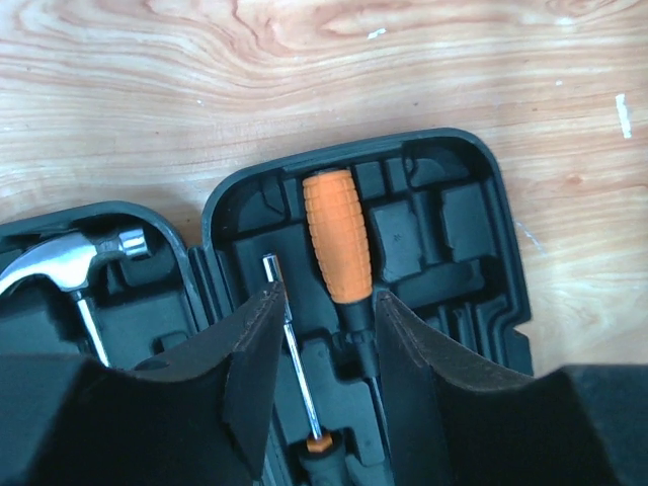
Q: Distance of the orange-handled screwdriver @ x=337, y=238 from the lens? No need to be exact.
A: roughly 183 mm
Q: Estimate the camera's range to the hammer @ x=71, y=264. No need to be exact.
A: roughly 172 mm
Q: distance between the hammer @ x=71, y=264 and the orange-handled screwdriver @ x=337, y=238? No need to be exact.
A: roughly 118 mm
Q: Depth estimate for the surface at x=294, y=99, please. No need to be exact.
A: roughly 201 mm
